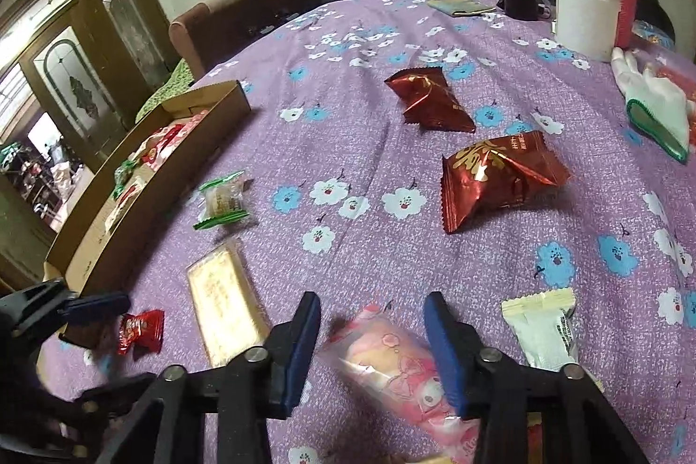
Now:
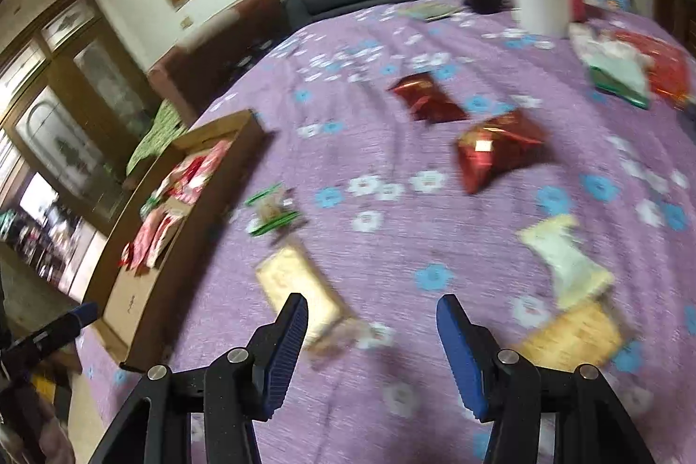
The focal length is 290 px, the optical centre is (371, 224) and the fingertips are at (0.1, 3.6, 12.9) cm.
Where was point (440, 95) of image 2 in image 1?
[448, 97]
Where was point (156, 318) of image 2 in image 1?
[98, 292]
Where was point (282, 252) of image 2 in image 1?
[218, 257]
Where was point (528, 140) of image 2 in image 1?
[540, 177]
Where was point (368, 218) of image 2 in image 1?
[322, 236]
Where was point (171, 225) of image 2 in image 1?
[132, 196]
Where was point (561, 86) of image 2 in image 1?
[593, 115]
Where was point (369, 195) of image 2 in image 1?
[331, 206]
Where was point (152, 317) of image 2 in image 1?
[94, 289]
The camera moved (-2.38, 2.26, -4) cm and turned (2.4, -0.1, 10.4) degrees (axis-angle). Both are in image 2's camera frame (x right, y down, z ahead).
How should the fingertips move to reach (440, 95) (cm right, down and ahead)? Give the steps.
In image 1: (448, 97)
Lens distortion: too large to triangulate
Depth by eye ≈ 22.5 cm
Right of the camera ≈ 6.0 cm
Down from the camera ≈ -11.0 cm
From the fingertips = (right, down, depth) - fingertips = (6.0, -11.0, 22.5) - (0.1, 3.6, 12.9) = (5.9, -14.6, 9.6) cm
Between the fingers? no
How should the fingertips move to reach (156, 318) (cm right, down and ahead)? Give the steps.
In image 1: (98, 292)
Lens distortion: too large to triangulate
Depth by eye ≈ 18.7 cm
Right of the camera ≈ -18.3 cm
Down from the camera ≈ 8.1 cm
From the fingertips = (right, down, depth) - fingertips = (-18.3, 8.1, 18.7) - (0.1, 3.6, 12.9) = (-18.4, 4.5, 5.8) cm
Between the fingers? no
